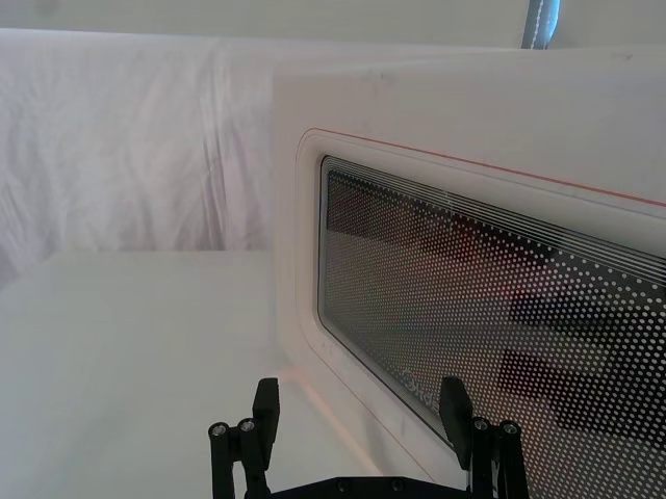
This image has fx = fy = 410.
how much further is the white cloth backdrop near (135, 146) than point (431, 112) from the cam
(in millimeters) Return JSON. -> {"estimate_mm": 458}
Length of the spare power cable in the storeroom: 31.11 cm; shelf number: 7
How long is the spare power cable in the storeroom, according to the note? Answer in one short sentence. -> The spare power cable is 31.11 cm long.
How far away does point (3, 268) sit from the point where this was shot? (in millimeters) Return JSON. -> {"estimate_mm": 676}
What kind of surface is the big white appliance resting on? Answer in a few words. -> A plain white tabletop
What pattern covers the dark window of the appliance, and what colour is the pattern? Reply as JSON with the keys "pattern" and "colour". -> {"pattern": "dots", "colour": "white"}
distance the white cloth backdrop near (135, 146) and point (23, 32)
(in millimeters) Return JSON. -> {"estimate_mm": 203}
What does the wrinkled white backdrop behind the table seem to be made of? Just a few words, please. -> Cloth or fabric
